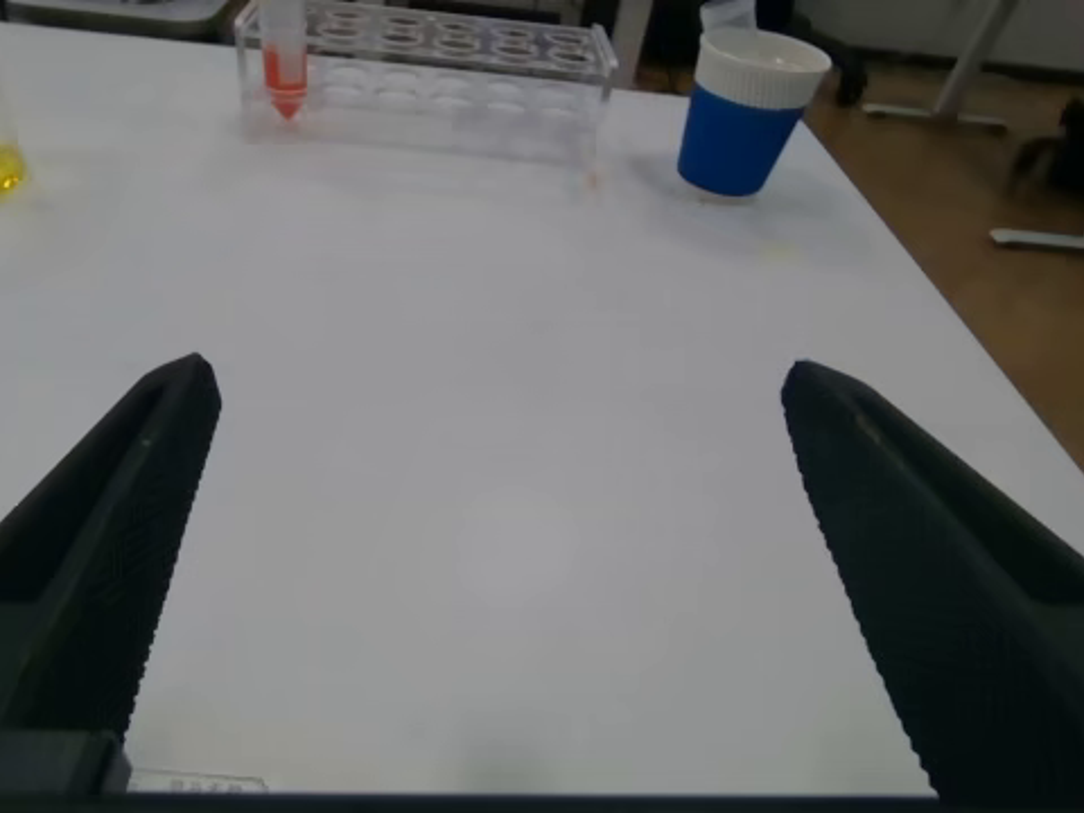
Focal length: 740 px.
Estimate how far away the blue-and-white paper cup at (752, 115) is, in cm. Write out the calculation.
True span ≈ 6.5 cm
Opposite edges: (689, 103), (795, 123)
Span in pixels = √((795 − 689)² + (123 − 103)²) = 108 px
Distance from the camera = focal length × true span ÷ span in pixels = 740 × 6.5 ÷ 108 = 44.5 cm
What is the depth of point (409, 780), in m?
0.216
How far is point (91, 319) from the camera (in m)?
0.349
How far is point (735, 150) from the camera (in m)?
0.458
